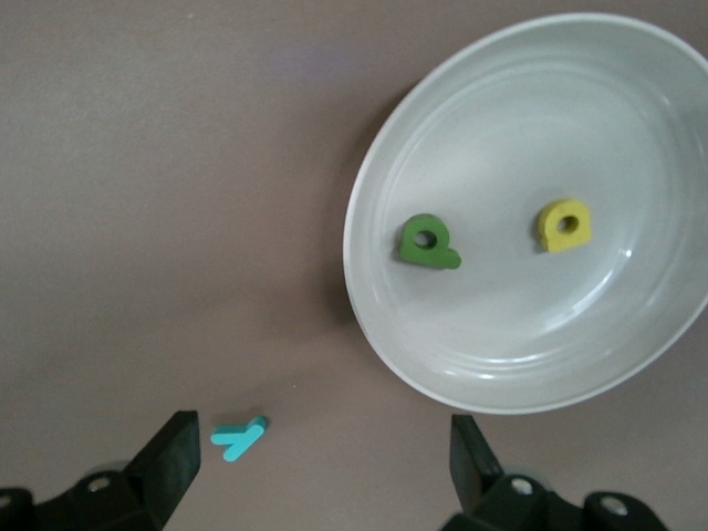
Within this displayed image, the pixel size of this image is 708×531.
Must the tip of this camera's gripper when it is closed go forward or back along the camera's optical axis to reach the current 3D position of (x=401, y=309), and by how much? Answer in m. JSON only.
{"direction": "forward", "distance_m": 0.067}

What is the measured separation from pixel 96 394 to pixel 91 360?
24 millimetres

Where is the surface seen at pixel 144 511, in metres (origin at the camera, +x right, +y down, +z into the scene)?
(-0.045, 0.052, 0.091)

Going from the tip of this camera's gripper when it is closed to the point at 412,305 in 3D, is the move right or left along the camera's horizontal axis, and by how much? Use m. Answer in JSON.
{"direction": "right", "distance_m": 0.041}

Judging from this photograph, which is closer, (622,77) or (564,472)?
(622,77)

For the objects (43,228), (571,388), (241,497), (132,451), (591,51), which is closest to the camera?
(591,51)

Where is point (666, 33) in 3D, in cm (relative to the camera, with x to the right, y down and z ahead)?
(12.6, -9.5, 17.2)

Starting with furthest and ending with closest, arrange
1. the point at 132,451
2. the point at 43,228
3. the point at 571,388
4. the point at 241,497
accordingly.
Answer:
1. the point at 241,497
2. the point at 132,451
3. the point at 571,388
4. the point at 43,228

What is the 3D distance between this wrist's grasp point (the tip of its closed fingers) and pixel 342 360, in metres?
0.087

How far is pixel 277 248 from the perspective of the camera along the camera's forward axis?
0.731 feet

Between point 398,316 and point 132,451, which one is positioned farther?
point 132,451

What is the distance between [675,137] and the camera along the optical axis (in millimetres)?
203

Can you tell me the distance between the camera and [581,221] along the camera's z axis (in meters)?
0.217

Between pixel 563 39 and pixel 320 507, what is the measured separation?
12.12 inches

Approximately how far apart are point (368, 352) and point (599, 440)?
17.6 cm

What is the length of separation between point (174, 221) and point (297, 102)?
0.085 metres

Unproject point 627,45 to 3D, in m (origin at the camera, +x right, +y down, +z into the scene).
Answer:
(0.114, -0.094, 0.179)

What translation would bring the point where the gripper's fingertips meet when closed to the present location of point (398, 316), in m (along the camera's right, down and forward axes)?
(0.033, -0.033, 0.067)

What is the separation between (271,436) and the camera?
10.57 inches

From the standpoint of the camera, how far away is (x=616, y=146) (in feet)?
0.688

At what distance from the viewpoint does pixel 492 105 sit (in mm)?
198

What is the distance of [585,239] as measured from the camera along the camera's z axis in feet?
0.722

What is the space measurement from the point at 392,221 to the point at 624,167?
4.75 inches

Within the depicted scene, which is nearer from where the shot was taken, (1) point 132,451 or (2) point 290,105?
(2) point 290,105

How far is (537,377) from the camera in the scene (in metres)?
0.248

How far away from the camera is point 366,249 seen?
0.212 meters

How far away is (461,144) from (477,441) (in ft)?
0.447
